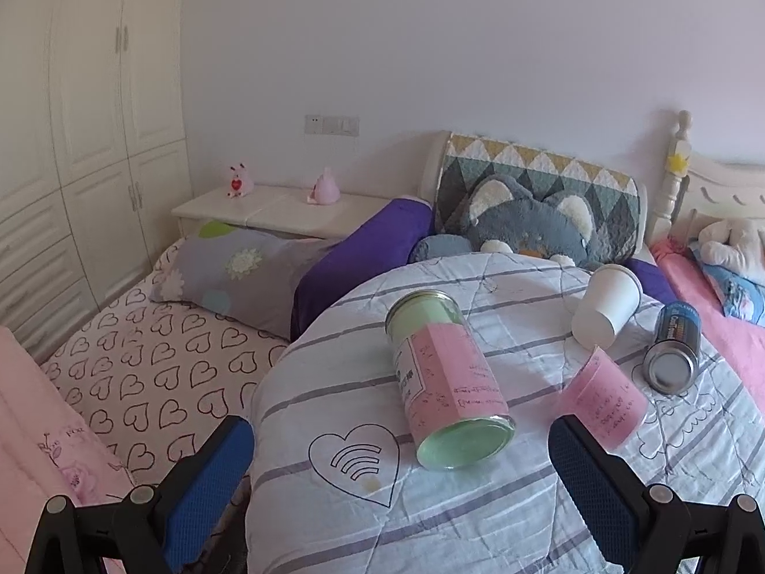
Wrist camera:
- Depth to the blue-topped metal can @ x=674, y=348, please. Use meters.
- About 0.270 m.
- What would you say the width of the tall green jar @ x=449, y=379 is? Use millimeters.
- Just about 62 mm.
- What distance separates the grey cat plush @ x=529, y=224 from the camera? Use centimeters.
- About 90.5 cm.
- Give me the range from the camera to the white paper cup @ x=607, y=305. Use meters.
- 0.327 m from the camera.
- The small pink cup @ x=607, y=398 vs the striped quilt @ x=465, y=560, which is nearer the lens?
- Closer: the striped quilt
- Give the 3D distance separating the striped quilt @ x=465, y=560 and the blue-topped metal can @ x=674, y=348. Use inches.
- Estimated: 10.8 in.
